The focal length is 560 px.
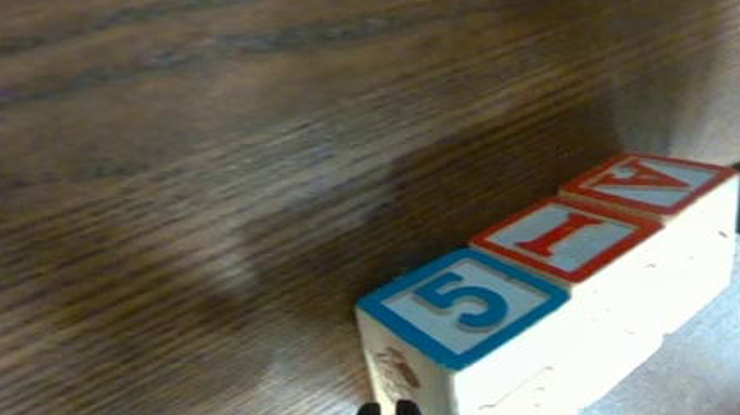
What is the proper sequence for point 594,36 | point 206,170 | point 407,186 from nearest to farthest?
point 206,170 → point 407,186 → point 594,36

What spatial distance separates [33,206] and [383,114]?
5.8 cm

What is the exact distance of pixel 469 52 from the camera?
112mm

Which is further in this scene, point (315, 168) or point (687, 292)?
point (687, 292)

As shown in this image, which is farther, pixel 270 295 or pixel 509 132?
pixel 509 132

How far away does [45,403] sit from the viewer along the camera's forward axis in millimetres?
83

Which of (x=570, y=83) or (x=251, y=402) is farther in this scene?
(x=570, y=83)

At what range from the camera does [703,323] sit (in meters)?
0.20

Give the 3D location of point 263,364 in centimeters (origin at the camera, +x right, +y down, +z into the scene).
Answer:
(-1.9, 2.9, 10.2)

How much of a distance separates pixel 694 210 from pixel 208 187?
0.10m

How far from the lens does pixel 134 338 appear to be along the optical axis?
0.288 ft

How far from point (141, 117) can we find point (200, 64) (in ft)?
0.04

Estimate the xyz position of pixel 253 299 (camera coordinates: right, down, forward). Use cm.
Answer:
(-2.0, 1.6, 9.8)

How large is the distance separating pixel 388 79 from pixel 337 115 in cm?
1.2

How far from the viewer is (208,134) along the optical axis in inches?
3.46

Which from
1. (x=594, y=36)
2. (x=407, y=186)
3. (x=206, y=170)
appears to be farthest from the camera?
(x=594, y=36)

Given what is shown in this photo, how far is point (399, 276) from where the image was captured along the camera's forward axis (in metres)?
0.11

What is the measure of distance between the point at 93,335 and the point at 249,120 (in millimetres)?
41

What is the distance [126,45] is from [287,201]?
0.03 meters

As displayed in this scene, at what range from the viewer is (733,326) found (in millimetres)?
213

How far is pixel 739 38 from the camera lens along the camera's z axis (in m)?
0.17

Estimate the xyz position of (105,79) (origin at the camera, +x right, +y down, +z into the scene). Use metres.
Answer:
(-0.036, -0.018, 0.079)

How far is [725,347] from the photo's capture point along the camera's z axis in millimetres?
213
